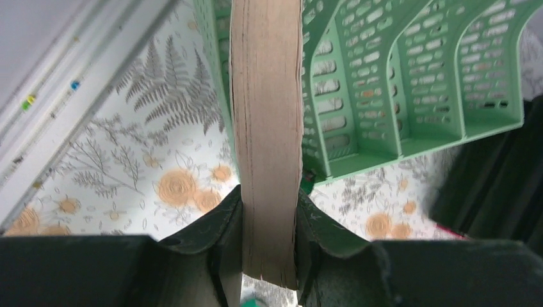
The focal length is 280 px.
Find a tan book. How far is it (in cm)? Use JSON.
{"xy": [266, 25], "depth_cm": 9.6}
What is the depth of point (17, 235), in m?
0.30
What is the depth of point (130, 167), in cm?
31.6
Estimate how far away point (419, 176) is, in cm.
39.6
